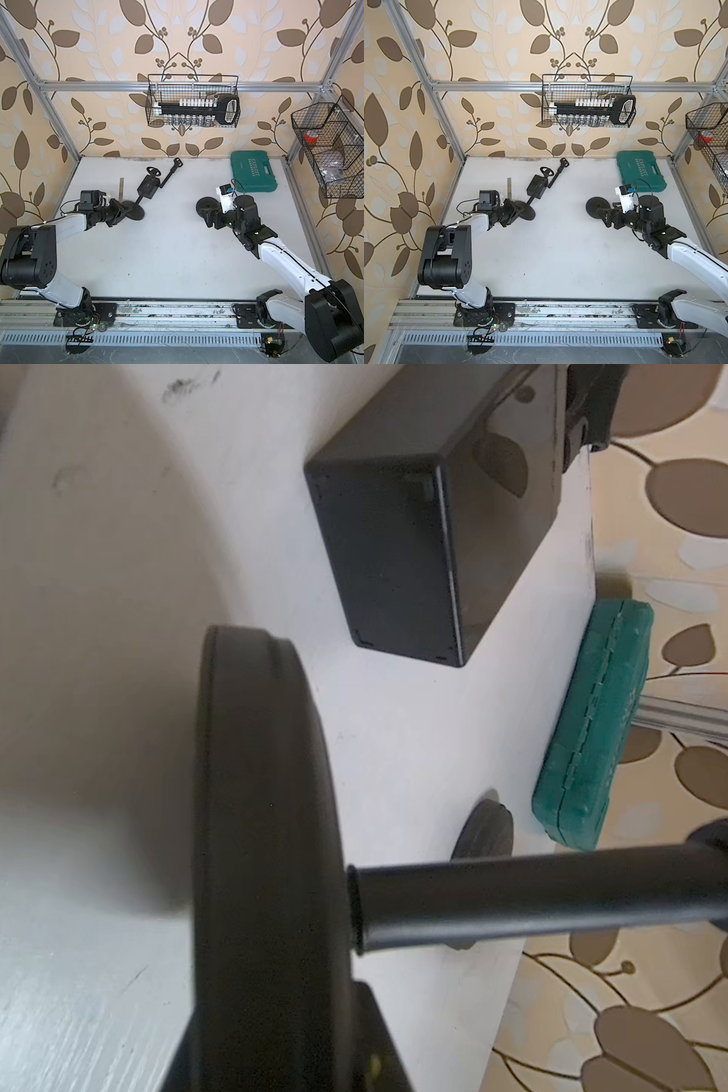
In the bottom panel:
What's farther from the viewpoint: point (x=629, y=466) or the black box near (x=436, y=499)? It's point (x=629, y=466).
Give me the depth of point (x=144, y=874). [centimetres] About 13.4cm from the camera.
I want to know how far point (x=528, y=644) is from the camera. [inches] Roughly 16.4in.
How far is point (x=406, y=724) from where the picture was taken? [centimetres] About 25.8cm from the camera.
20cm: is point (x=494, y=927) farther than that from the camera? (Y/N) N.
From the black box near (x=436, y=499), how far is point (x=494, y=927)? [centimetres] Roughly 10.3cm.
